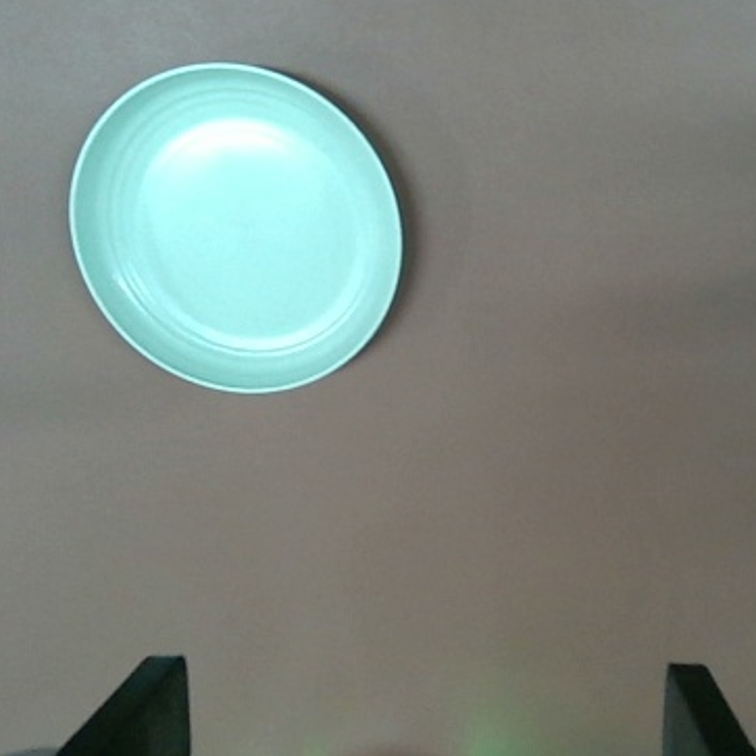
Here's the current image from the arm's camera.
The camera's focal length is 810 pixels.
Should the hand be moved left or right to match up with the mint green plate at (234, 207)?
left
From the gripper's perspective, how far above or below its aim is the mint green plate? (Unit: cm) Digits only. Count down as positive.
-15.1
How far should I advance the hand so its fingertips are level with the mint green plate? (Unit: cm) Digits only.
34.9
